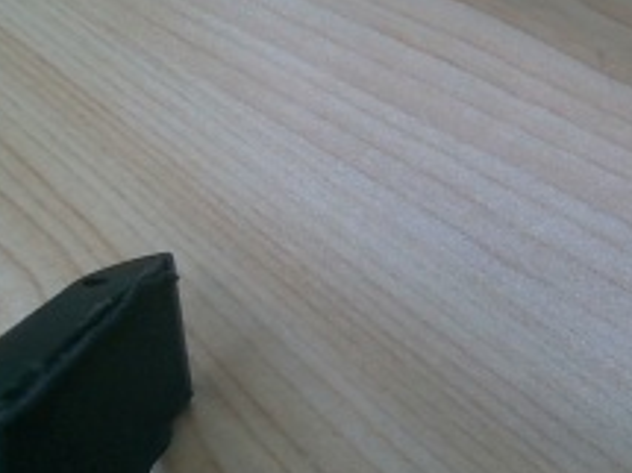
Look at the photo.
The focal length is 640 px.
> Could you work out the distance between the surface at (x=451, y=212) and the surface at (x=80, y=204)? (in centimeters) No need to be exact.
approx 7 cm
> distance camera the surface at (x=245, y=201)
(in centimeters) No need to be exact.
About 12 cm from the camera.
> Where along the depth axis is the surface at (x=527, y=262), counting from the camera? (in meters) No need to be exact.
Roughly 0.10 m from the viewpoint.
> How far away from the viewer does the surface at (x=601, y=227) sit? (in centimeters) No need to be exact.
Roughly 10 cm.
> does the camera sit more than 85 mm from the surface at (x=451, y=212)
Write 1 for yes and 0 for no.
1
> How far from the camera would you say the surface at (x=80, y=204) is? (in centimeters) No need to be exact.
Close to 12 cm.
